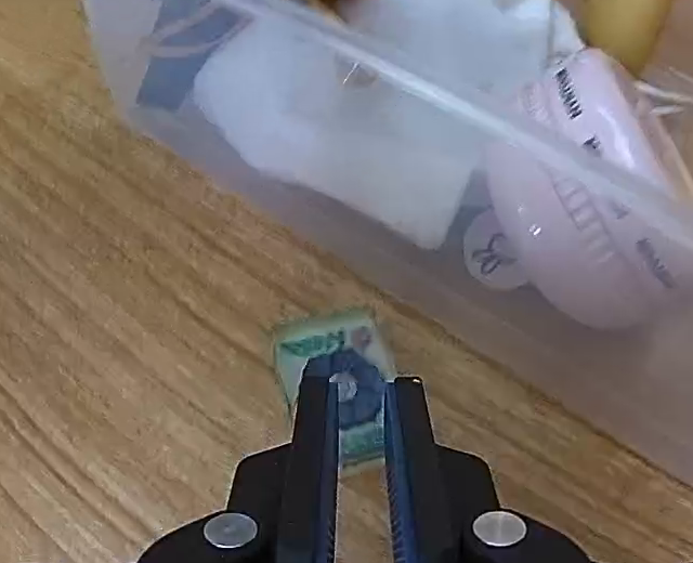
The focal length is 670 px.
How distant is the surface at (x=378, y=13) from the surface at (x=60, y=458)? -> 13.3 cm
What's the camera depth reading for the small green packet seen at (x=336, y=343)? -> 15.9 cm
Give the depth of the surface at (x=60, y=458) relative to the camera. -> 14.5 cm
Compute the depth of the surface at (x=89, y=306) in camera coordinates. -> 16.8 cm
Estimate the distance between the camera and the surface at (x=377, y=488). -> 14.6 cm
